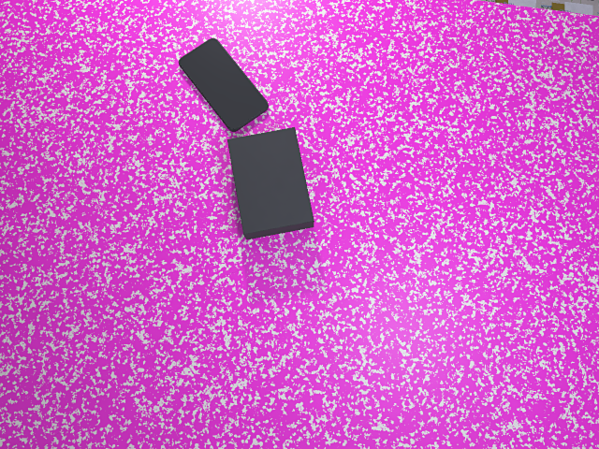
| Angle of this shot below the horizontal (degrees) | 77 deg |
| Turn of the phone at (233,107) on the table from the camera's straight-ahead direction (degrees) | 35 deg |
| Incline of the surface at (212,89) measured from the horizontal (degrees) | 0 deg |
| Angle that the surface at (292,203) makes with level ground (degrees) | 0 deg |
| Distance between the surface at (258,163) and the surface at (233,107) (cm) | 11.2 cm |
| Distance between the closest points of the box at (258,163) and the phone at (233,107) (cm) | 2.5 cm |
